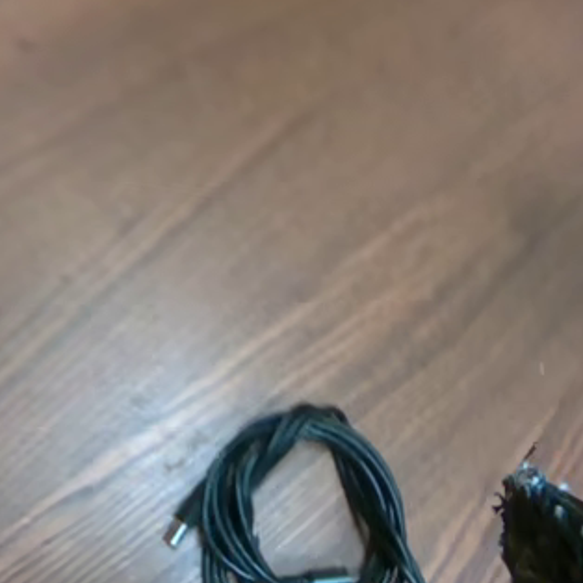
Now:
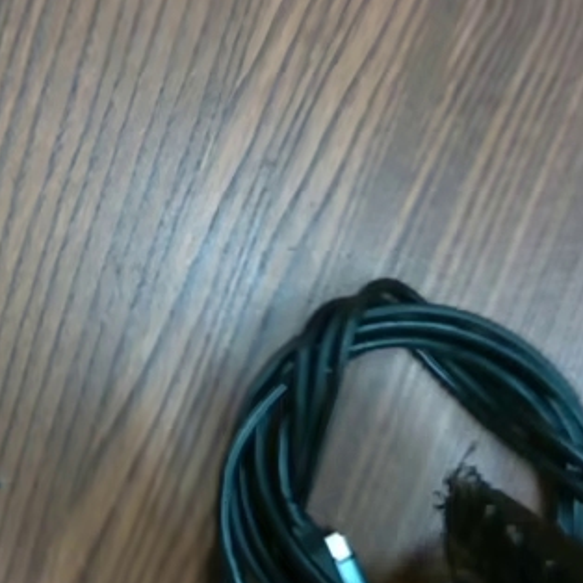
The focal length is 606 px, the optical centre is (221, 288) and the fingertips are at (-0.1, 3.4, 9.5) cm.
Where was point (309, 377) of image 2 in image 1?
[281, 435]
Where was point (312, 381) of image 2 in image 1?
[282, 438]
